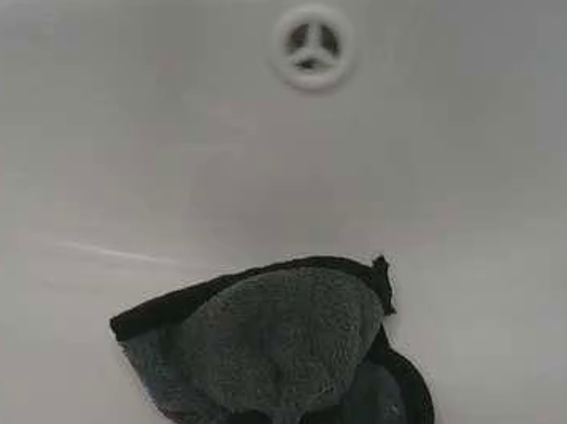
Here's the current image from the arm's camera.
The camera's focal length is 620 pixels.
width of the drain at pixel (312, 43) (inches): 1.0
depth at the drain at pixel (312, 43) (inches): 8.0
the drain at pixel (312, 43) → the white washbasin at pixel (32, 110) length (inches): 4.3
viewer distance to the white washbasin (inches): 9.3
